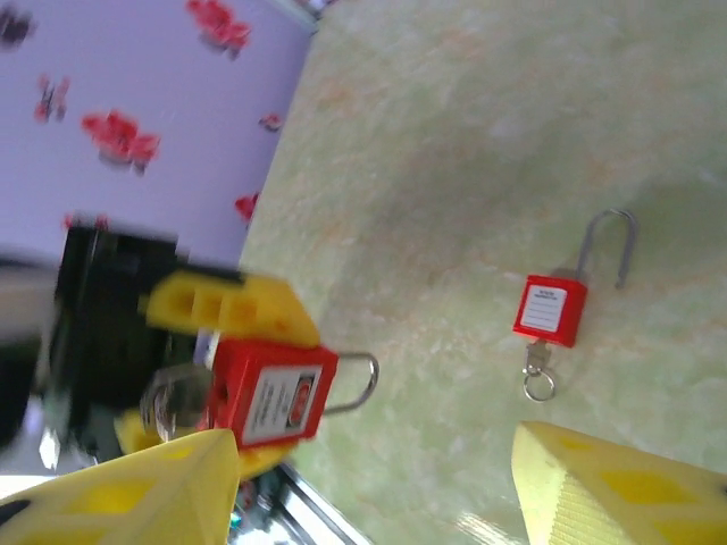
Q1. pixel x=676, y=391 vs pixel x=157, y=148, which is further away
A1. pixel x=157, y=148

Q2. Need the farther of the green table at x=454, y=170 and the held padlock at x=274, y=392 from the camera.
A2. the green table

Q3. Estimate the camera's range to pixel x=364, y=502. (in centimetres)
A3. about 40.7 centimeters

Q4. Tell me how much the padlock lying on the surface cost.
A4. Can't tell from the photo.

Q5. How big is the depth gap between pixel x=141, y=187 and pixel x=599, y=283 in centimetres?
A5. about 44.1 centimeters

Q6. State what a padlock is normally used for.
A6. It is used to fasten something shut so that it can't be opened without unlocking it.

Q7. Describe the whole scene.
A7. A black and yellow gripper on the left holds one red item with a metal shackle, while a similar one lies open on a mottled green surface. A pale purple backdrop with red flowers is at the upper left. Two yellow fingertips reach in from the bottom edge.

